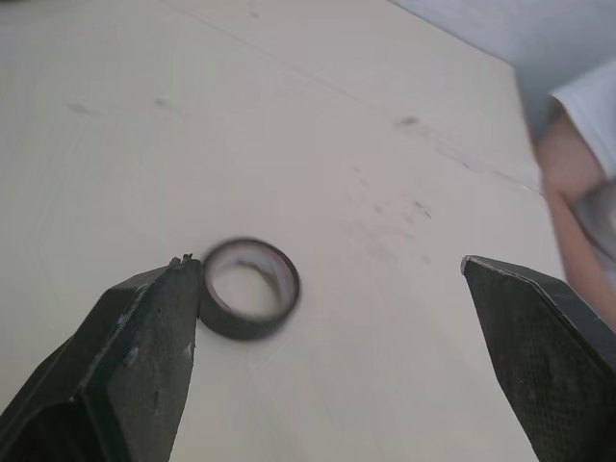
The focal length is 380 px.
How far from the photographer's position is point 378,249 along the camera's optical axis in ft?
0.793

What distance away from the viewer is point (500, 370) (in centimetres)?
8.3

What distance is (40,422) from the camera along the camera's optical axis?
5.3 cm

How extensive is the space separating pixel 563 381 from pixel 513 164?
38.9 centimetres

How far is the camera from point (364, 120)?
1.116 ft

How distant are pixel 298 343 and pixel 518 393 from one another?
11.5 centimetres

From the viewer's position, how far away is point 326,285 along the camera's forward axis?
207mm

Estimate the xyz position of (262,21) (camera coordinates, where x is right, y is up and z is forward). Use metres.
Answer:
(-0.046, 0.218, 0.394)

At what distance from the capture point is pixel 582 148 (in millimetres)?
463

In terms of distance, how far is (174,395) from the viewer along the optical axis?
77 mm

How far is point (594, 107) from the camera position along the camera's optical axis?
18.52 inches

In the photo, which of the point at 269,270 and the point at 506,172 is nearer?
the point at 269,270

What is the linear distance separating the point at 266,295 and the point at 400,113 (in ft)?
0.861

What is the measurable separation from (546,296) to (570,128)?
1.731ft

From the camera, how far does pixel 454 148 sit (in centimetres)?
36.7

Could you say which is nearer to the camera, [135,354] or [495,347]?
[135,354]

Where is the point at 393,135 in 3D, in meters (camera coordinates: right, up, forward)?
(0.078, 0.086, 0.341)

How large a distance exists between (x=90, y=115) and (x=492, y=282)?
0.783 feet

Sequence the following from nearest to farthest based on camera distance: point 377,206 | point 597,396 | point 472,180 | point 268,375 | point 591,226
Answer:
point 597,396
point 268,375
point 377,206
point 472,180
point 591,226

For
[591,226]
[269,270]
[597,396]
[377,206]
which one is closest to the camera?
[597,396]

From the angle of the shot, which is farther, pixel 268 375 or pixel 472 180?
pixel 472 180

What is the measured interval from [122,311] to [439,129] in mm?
377

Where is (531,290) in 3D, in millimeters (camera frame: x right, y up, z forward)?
(42, -11, 70)
